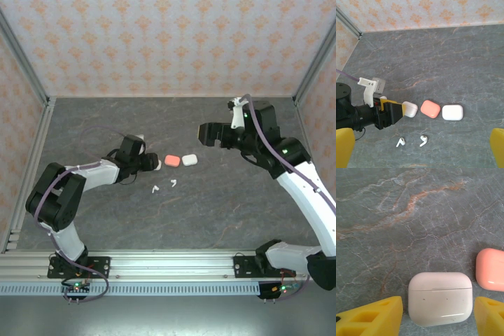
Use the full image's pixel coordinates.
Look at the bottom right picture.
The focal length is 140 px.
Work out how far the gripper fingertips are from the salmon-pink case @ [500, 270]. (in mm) 82 mm
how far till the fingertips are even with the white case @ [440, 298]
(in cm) 1.6 cm
